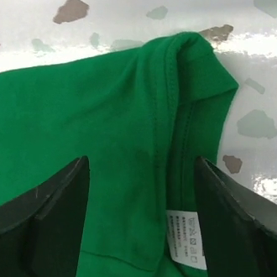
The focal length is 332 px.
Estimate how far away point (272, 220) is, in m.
0.08
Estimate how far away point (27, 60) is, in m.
0.19
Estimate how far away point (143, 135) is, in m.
0.17
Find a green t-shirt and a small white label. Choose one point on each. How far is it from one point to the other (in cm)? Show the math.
Green t-shirt: at (37, 130), depth ≈ 18.5 cm
Small white label: at (186, 238), depth ≈ 17.2 cm
Offset in the image plane ≈ 9.9 cm
Depth offset = 18.5 - 17.2 = 1.3 cm
Straight-line distance = √(offset in the image plane² + depth offset²) = √(9.9² + 1.3²) = 10.0 cm
